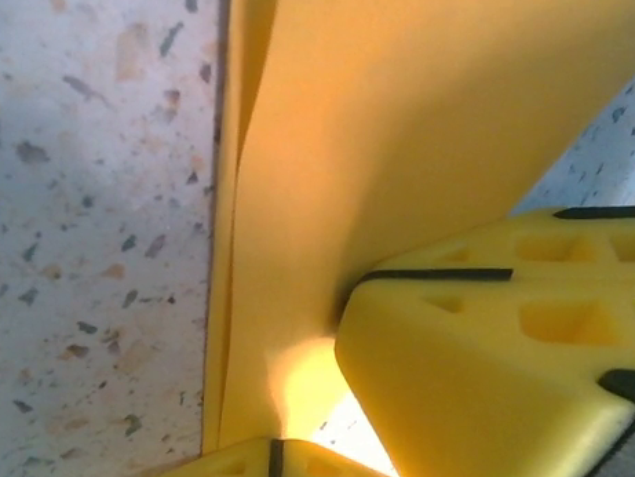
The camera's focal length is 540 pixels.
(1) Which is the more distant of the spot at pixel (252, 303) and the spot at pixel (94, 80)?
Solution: The spot at pixel (252, 303)
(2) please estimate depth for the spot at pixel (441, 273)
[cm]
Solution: 8.0 cm
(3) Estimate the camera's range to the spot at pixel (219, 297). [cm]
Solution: 6.9 cm
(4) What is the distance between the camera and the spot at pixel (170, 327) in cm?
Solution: 6.7 cm
